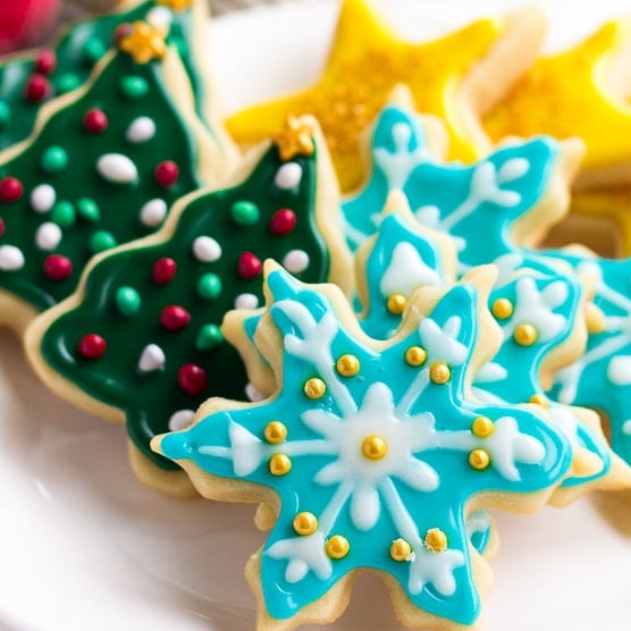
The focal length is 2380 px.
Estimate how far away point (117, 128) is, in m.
0.49
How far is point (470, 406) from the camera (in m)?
0.44
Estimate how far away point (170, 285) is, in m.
0.47
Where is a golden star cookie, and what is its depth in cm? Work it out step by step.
Pixel: (409, 65)
Edges: (229, 126), (538, 44)
Apparent size = √((538 - 229)² + (126 - 44)²) = 320 px
Actual size ≈ 7.0 cm
Distance = focal length · actual size / apparent size = 2380 · 7.0 / 320 = 52.1 cm
